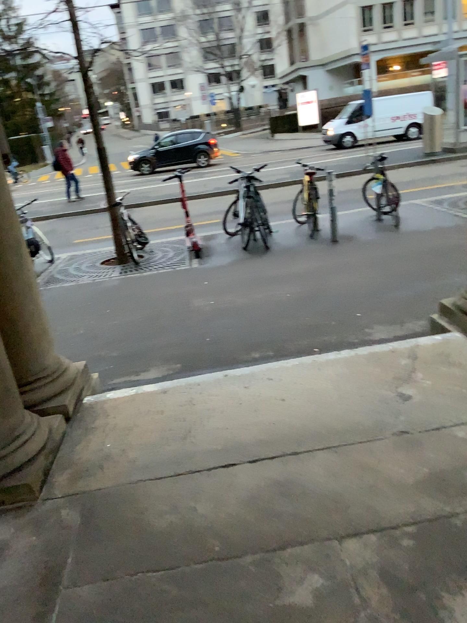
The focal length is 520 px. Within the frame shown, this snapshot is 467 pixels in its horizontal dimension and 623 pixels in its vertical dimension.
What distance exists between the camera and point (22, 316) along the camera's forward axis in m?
2.82

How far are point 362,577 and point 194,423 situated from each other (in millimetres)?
1221

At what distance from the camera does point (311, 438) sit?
7.83ft

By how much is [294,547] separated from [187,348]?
2.46m

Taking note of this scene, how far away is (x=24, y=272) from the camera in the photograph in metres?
2.81

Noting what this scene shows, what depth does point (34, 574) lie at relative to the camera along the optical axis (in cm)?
185

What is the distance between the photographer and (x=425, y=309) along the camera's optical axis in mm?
4250

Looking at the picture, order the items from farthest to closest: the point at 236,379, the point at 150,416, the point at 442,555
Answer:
the point at 236,379, the point at 150,416, the point at 442,555

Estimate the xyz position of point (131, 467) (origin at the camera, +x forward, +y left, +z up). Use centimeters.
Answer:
(238, 47, -75)

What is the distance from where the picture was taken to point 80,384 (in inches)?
124

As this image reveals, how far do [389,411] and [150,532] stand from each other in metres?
1.25

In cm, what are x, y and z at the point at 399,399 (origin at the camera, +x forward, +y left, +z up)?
(259, -84, -47)

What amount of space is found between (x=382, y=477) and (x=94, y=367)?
8.34 feet

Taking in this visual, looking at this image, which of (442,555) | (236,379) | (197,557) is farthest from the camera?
(236,379)

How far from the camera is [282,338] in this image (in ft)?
13.4

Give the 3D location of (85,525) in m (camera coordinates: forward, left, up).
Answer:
(2.05, 0.59, -0.88)

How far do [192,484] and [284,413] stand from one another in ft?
2.11

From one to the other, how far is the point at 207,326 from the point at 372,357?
5.99 ft

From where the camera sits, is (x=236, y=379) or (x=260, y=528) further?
(x=236, y=379)

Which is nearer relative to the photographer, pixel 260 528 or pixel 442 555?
pixel 442 555

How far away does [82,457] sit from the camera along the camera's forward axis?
2510mm

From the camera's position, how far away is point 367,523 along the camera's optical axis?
185cm
